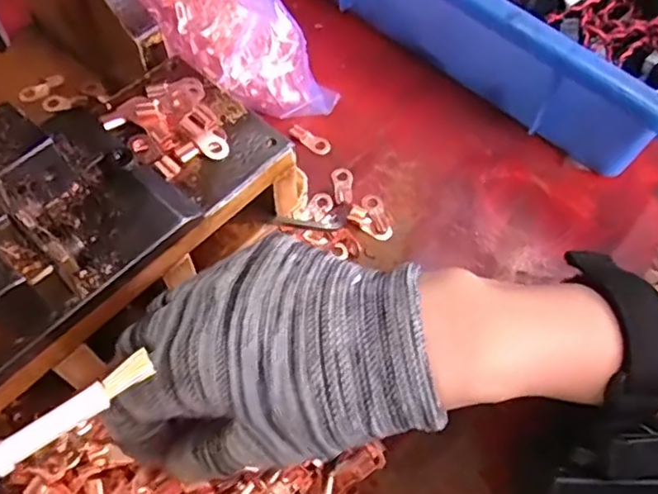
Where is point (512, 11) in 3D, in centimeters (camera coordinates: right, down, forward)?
(9.3, -11.9, 30.9)

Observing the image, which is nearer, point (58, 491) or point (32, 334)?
point (32, 334)

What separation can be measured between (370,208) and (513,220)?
0.262 feet

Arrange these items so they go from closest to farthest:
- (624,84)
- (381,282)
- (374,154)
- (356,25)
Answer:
(381,282) → (624,84) → (374,154) → (356,25)

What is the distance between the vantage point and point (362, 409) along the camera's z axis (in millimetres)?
198

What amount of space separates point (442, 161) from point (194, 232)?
162 mm

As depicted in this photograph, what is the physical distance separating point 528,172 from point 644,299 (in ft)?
0.46

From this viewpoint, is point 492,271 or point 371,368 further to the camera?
point 492,271

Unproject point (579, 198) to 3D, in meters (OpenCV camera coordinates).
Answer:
(0.144, -0.028, 0.348)

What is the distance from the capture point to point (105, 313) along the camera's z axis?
255 mm

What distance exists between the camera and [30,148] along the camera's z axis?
0.763 feet

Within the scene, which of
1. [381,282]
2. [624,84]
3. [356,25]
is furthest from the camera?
[356,25]

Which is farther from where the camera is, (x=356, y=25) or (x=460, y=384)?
(x=356, y=25)

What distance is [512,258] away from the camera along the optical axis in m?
0.33

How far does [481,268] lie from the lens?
0.33 meters

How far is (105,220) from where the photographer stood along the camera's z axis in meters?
0.25

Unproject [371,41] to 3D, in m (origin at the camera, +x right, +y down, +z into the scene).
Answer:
(0.028, -0.134, 0.401)

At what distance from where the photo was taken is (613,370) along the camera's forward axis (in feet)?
0.71

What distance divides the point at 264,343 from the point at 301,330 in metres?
0.01

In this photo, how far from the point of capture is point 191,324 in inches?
7.95

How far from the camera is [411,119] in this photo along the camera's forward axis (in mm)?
372

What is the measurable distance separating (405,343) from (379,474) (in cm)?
10.6

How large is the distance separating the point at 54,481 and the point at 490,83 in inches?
11.73
